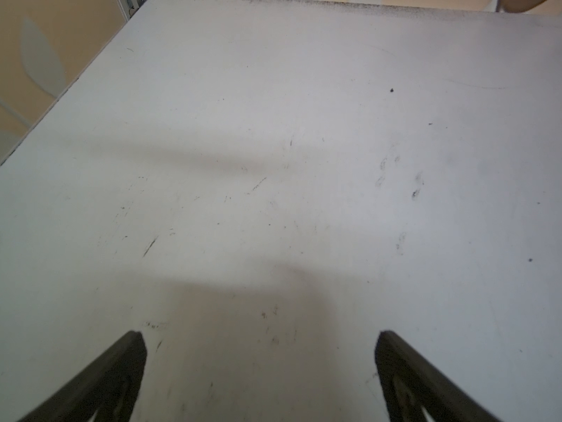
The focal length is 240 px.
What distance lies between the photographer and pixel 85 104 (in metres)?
0.215

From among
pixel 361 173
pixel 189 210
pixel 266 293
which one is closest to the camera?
pixel 266 293

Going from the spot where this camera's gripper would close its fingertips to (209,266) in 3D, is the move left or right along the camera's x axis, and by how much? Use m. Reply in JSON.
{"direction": "left", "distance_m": 0.036}

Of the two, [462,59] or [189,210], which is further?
[462,59]

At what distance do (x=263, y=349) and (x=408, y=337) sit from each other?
0.078 m

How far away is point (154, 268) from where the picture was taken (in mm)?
139

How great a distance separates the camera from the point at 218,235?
0.151 m

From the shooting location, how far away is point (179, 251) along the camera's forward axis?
145mm

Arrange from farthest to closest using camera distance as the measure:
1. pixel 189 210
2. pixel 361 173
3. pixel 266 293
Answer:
pixel 361 173 > pixel 189 210 > pixel 266 293

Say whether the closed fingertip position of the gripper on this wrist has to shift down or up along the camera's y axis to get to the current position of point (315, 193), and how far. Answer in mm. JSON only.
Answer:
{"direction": "up", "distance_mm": 62}

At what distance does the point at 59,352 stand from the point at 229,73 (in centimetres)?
24.6

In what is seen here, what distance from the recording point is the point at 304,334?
12.8 cm

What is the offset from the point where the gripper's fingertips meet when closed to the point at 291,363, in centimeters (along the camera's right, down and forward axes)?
(1.3, 2.3, 2.8)

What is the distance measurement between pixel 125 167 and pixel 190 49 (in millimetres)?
164

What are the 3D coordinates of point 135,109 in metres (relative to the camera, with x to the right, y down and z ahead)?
(-0.137, -0.089, 0.208)

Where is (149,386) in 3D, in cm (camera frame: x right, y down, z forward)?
(-6.6, 8.2, 11.2)

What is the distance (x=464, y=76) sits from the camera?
0.246 m

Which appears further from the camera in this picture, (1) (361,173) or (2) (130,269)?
(1) (361,173)

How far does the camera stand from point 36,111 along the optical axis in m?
0.217

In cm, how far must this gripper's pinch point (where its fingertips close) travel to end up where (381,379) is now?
4.8

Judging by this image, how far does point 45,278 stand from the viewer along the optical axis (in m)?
0.132

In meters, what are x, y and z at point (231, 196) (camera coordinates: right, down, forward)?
(-0.036, -0.009, 0.166)

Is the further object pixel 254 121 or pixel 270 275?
pixel 254 121

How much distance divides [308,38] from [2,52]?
0.964 feet

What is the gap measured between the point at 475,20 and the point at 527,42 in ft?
0.200

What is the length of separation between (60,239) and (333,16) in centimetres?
36.2

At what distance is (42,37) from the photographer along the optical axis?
0.212m
